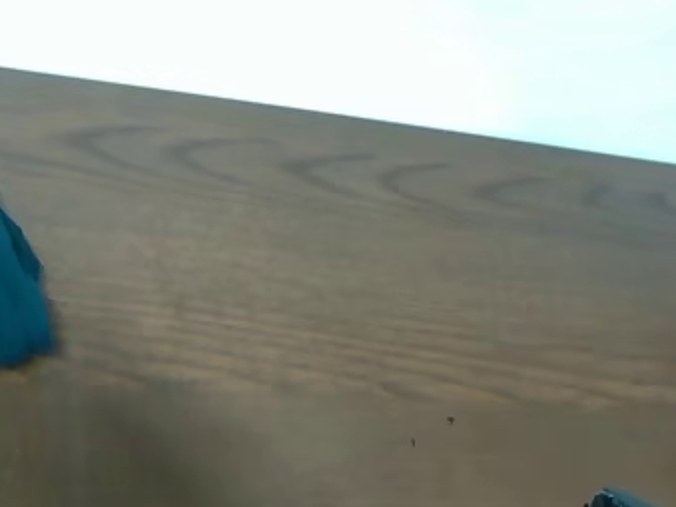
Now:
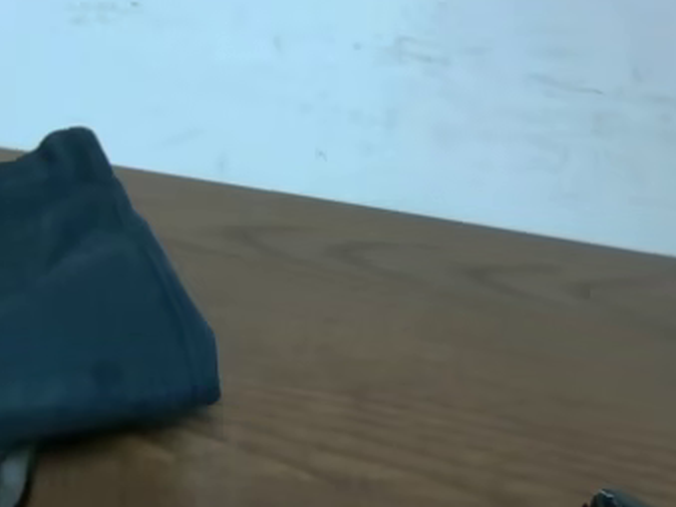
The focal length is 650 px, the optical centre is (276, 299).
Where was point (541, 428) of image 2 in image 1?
[324, 322]
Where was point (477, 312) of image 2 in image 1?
[291, 211]
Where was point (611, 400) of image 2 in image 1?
[385, 290]
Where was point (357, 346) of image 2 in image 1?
[183, 257]
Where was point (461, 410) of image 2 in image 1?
[262, 312]
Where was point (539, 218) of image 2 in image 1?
[362, 104]
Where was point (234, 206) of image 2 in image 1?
[74, 105]
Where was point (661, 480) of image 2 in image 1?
[405, 358]
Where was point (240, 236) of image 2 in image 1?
[80, 143]
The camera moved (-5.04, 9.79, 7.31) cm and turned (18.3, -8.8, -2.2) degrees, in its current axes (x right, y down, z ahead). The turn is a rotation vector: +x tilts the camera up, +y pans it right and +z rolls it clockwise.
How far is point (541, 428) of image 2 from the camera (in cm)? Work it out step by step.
In image 1: (324, 322)
Lens distortion: small
With the camera's turn undone = (324, 322) rotated by (-18.3, 8.8, 2.2) degrees = (429, 548)
Disparity in y = 548 - 428 = 120 px
Pixels from centre = 548 - 299 = 249 px
Depth = (focal length * move down - pixels from centre * move ahead) / disparity = (650 * 9.79 - 249 * 7.31) / 120 = (6363.5 - 1820.19) / 120 = 4543.31 / 120 = 37.9 cm
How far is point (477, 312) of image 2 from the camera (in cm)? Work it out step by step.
In image 1: (291, 211)
Lens distortion: small
With the camera's turn undone = (291, 211) rotated by (-18.3, 8.8, 2.2) degrees = (393, 424)
Disparity in y = 424 - 312 = 112 px
Pixels from centre = 424 - 299 = 125 px
Depth = (focal length * move down - pixels from centre * move ahead) / disparity = (650 * 9.79 - 125 * 7.31) / 112 = (6363.5 - 913.75) / 112 = 5449.75 / 112 = 48.7 cm
